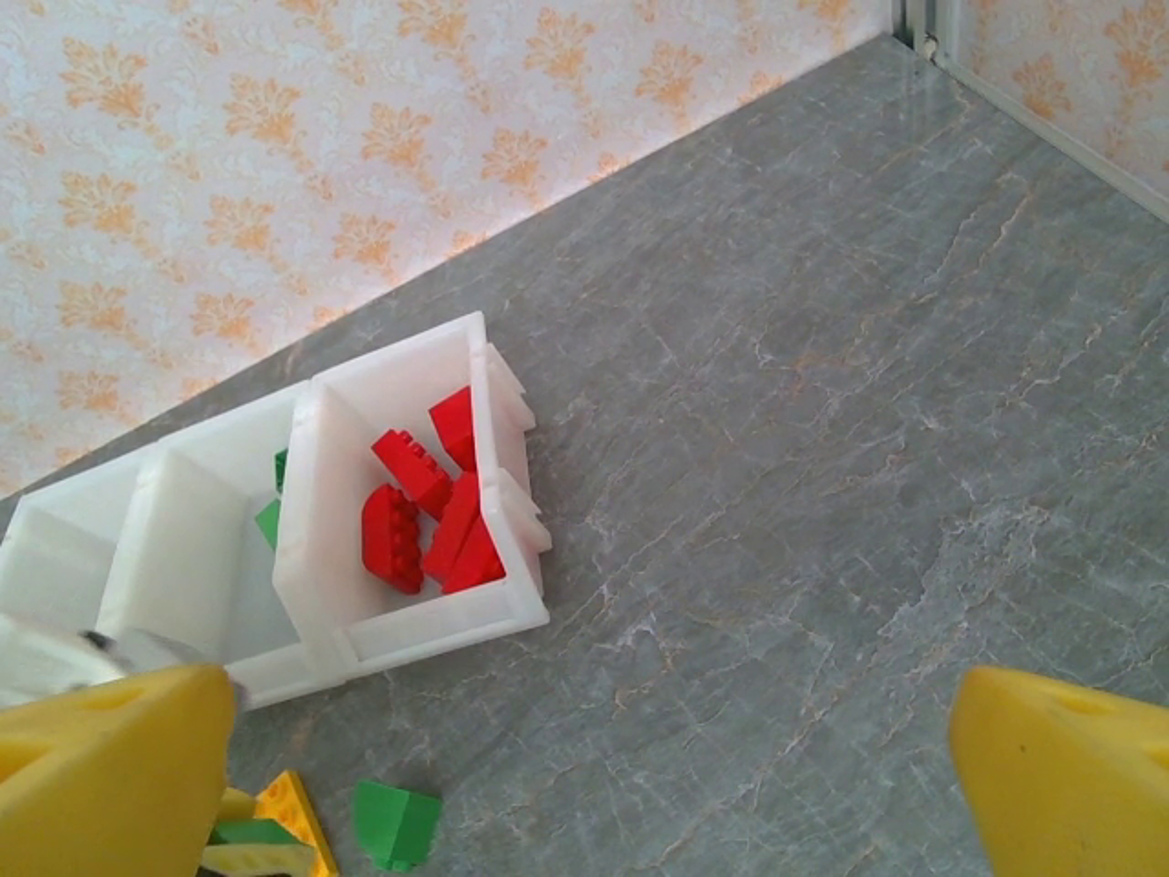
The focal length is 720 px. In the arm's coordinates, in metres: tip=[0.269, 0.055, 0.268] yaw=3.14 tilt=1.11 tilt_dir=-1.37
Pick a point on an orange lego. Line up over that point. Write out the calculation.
Orange lego: pixel (282, 803)
Going straight down, the gripper lands at: (833, 856)
Gap right in the image ≈ -0.276 m
Gap up in the image ≈ 0.033 m
Image right, in the arm's axes = (cos(yaw), sin(yaw)) = (cos(3.14), sin(3.14)) = (-1.000, 0.002)
Image up, in the arm's axes = (-sin(yaw), cos(yaw)) = (-0.002, -1.000)
Move = gap right × image right + gap up × image up = -0.276 × (-1.000, 0.002) + 0.033 × (-0.002, -1.000) = (0.276, -0.034) m
Goal = tip + move = (0.269, 0.055) + (0.276, -0.034) = (0.545, 0.021) m
Length of the move = √(0.276² + (-0.034)²) = 0.278 m
Lined up before moving (within 0.02 m)? 0.278 ≥ 0.02, so no
